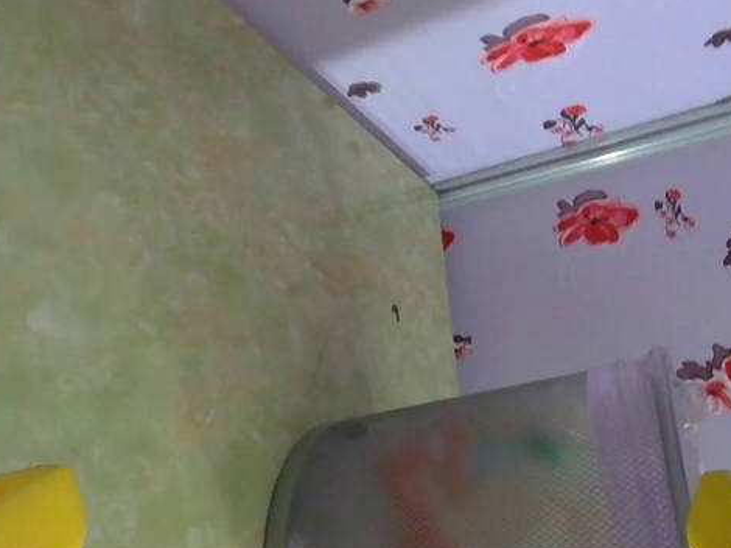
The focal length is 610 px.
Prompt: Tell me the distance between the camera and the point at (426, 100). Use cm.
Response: 74.8

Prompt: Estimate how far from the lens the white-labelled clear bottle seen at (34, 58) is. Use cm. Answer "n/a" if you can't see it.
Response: n/a

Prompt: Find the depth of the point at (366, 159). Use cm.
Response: 73.1

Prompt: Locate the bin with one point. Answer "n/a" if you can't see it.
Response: (627, 472)

